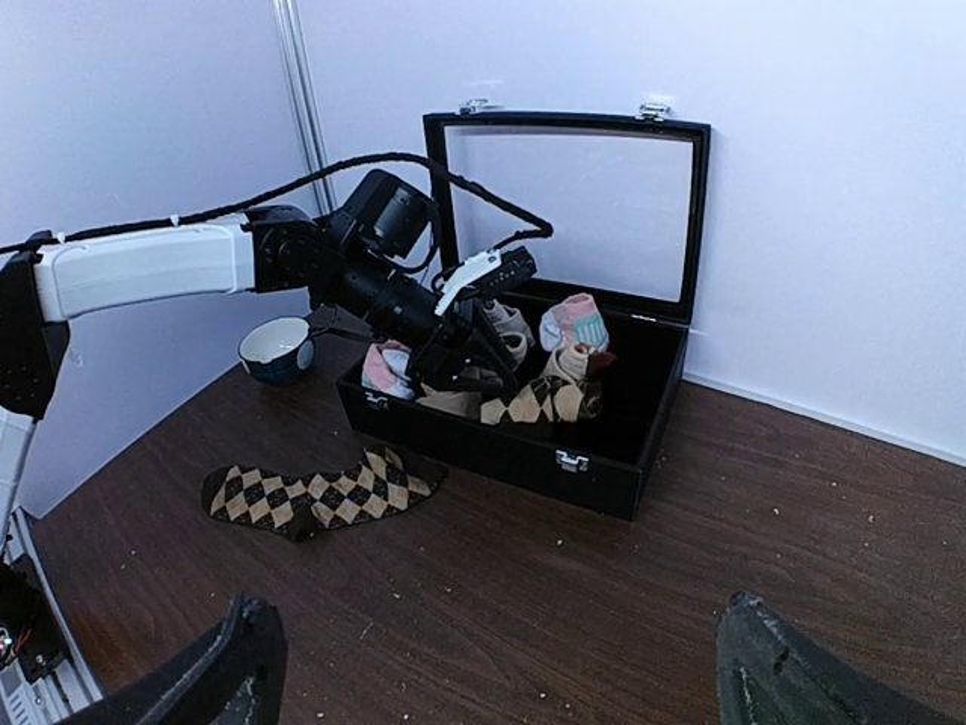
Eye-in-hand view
Query: Compute the distance along the gripper's forward axis from the finger tips to the sock fabric at (387, 482). In mm, please. No need to be exact.
Result: 358 millimeters
Query: From the tips of the fingers, how far forward along the approach axis is the black case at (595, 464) (mm)? No need to be exact.
Result: 306 millimeters
Query: For alignment with the black case, is a rightward move of the end effector required?
Result: Yes
Query: quick check: the sock fabric at (387, 482) left or right of the tool tip
Result: Left
